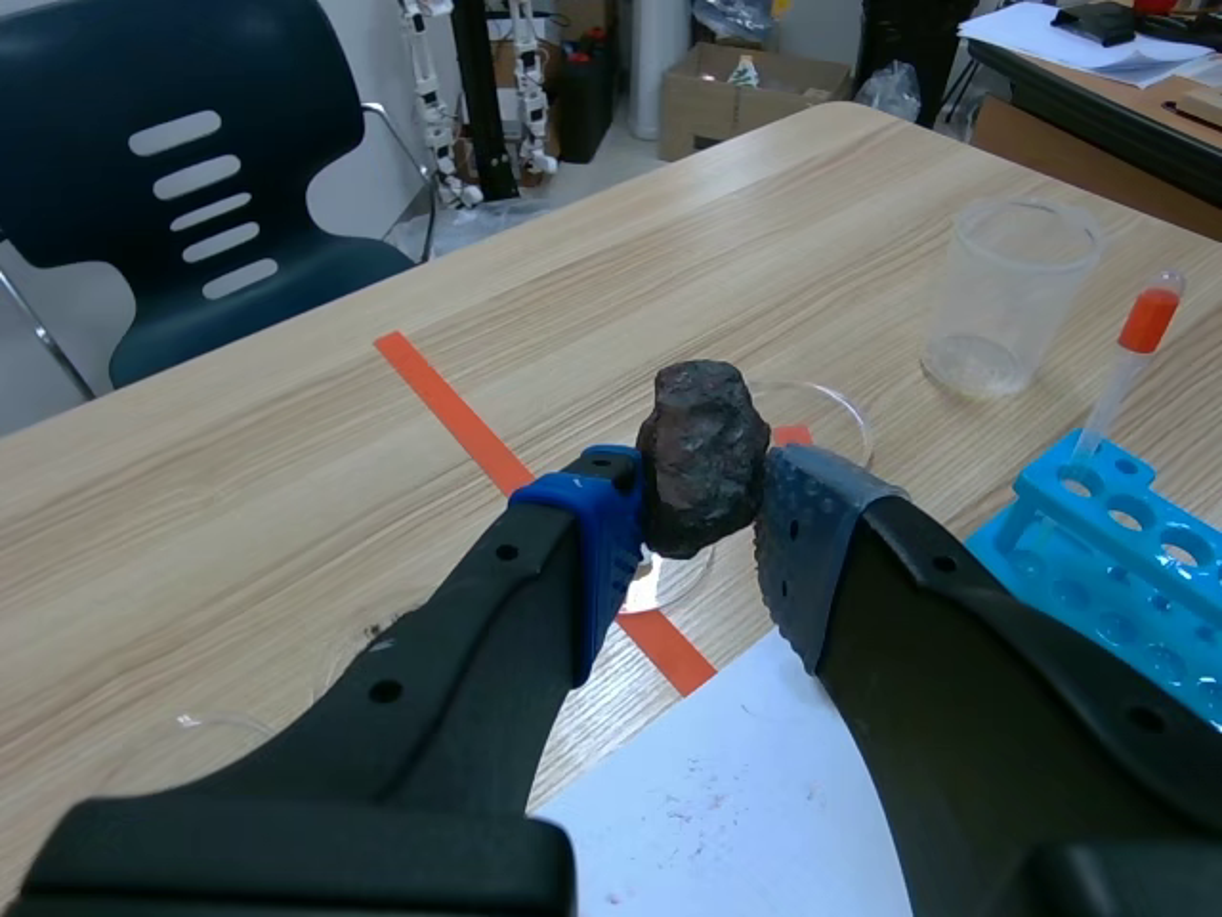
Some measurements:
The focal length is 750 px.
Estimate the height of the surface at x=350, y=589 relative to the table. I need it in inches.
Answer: 0.0 inches
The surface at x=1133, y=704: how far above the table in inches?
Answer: 9.5 inches
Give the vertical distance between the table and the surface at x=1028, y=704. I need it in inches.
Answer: 9.3 inches
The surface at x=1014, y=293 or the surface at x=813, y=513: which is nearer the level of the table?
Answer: the surface at x=1014, y=293
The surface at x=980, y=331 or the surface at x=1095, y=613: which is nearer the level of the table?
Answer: the surface at x=1095, y=613
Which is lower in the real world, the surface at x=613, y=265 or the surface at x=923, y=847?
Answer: the surface at x=613, y=265
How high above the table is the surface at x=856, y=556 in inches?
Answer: 8.6 inches
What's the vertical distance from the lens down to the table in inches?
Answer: 12.3 inches
